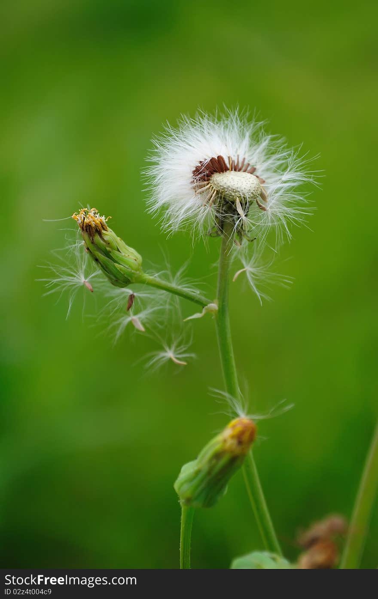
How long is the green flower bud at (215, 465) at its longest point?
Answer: 1.5 cm
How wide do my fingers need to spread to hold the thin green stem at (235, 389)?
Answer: 0.2 cm
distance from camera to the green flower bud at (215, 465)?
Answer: 12.2 cm
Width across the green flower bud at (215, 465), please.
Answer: 0.5 cm
